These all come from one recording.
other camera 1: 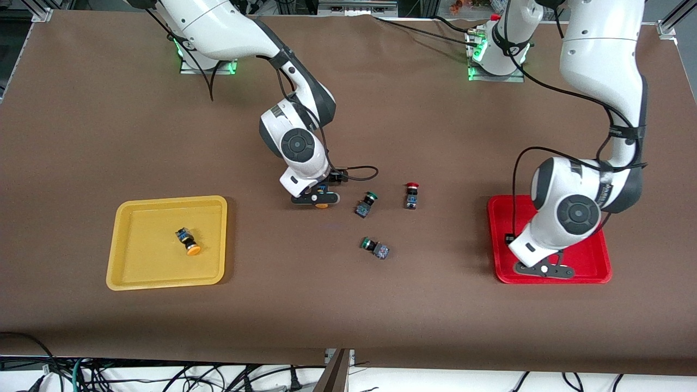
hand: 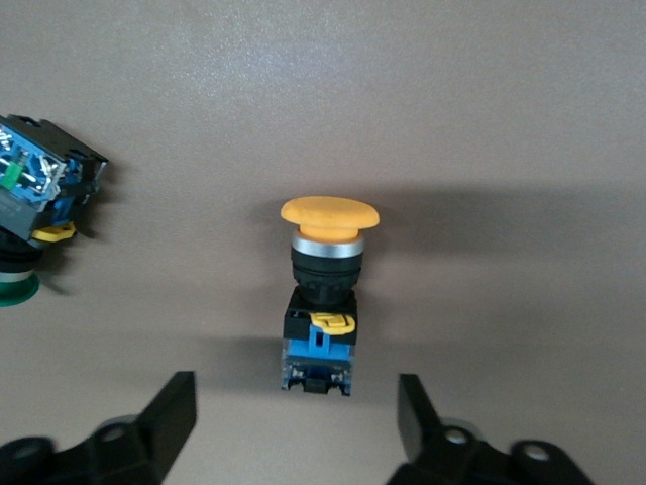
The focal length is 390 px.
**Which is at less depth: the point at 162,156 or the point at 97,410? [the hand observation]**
point at 162,156

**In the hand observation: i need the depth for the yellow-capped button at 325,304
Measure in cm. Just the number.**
15.7

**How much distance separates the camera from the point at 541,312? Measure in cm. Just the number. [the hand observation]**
17.8

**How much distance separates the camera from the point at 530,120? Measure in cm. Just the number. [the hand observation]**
15.7

